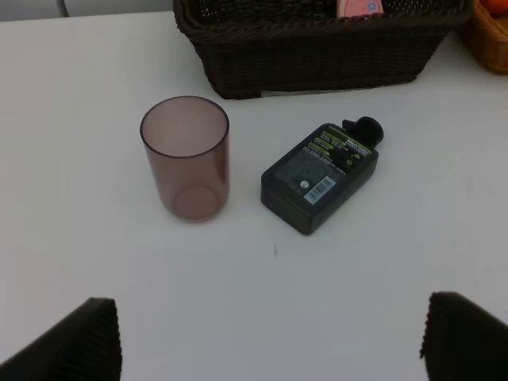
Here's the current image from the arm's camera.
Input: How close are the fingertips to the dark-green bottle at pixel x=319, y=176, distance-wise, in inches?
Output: 12.4 in
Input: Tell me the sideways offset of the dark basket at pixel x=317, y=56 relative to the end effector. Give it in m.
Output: right 0.061 m
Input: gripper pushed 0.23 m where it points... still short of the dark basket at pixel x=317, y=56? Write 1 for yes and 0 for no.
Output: 1
